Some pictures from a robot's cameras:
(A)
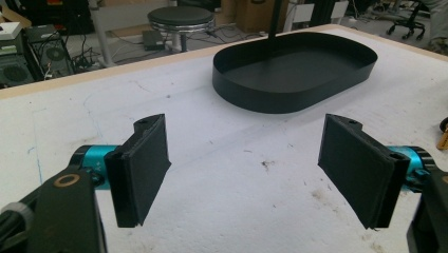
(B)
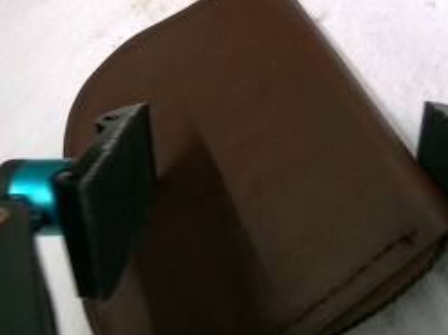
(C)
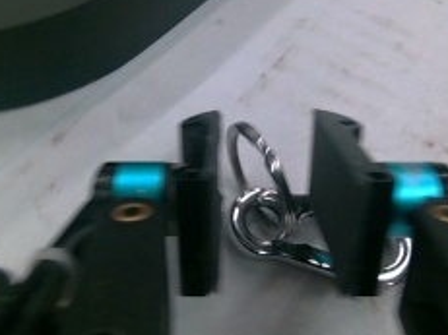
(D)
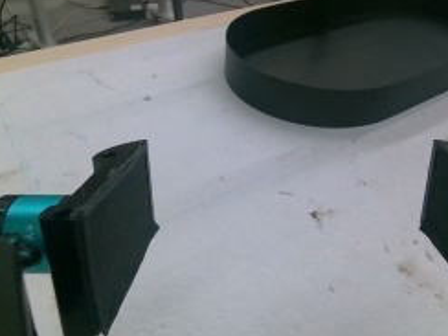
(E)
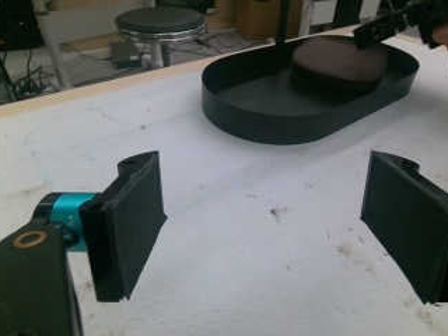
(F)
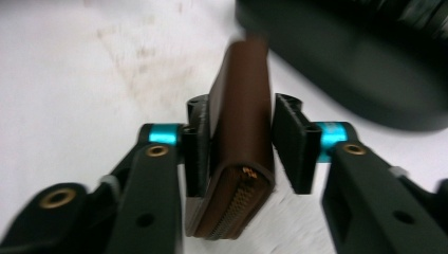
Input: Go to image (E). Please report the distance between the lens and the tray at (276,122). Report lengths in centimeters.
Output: 26.0 cm
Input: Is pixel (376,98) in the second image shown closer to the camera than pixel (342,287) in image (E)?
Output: yes
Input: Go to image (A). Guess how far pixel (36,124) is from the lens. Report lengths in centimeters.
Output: 24.4 cm
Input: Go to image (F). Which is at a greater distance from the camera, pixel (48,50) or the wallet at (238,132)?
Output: pixel (48,50)
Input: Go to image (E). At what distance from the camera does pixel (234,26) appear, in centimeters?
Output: 276.1 cm
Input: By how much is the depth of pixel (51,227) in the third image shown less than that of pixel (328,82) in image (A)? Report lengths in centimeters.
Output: 18.4 cm
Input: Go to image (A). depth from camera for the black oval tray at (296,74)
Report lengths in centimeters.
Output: 37.0 cm
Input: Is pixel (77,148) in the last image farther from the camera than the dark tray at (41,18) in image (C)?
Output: yes
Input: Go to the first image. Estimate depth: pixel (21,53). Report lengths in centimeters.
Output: 107.3 cm
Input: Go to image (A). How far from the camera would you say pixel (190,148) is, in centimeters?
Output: 22.7 cm
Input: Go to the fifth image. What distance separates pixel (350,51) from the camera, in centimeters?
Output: 36.9 cm
